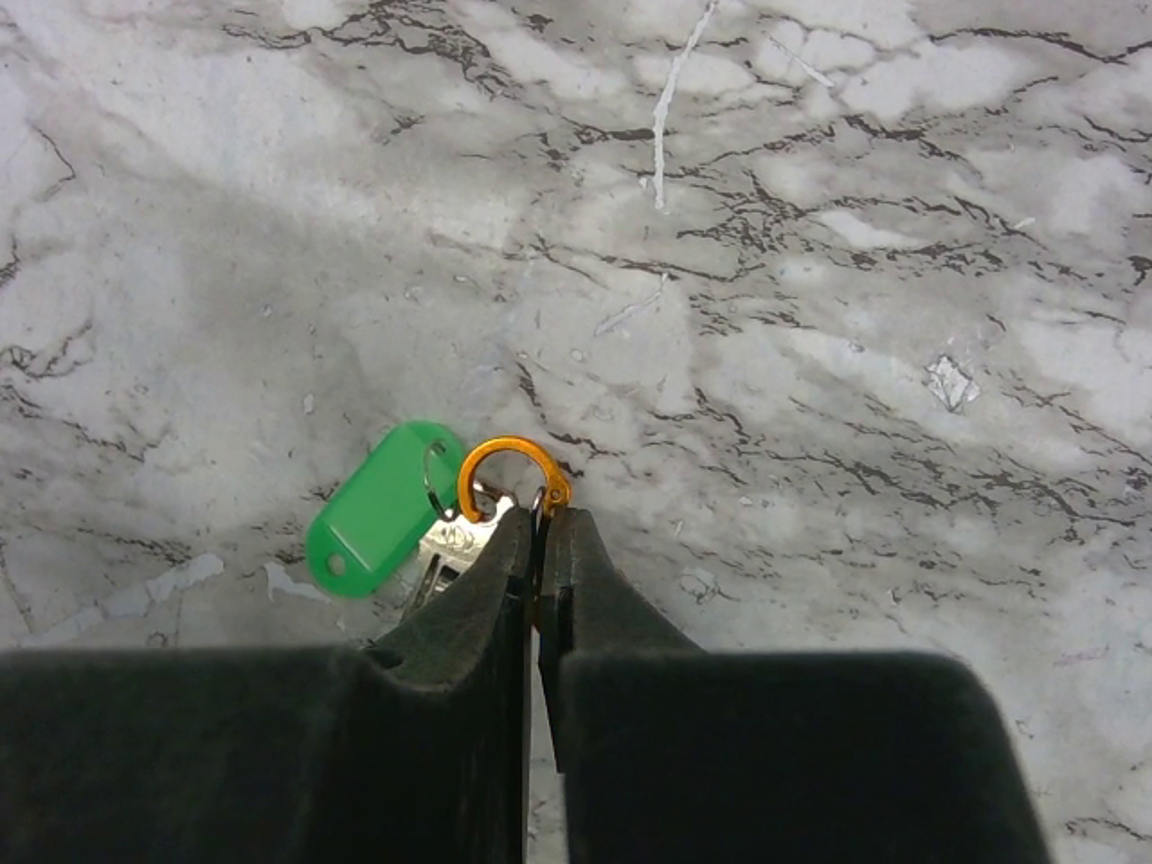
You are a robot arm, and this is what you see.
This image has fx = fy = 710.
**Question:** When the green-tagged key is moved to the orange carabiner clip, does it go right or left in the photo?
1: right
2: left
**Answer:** 1

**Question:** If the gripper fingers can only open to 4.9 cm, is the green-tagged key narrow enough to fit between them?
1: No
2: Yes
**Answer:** 2

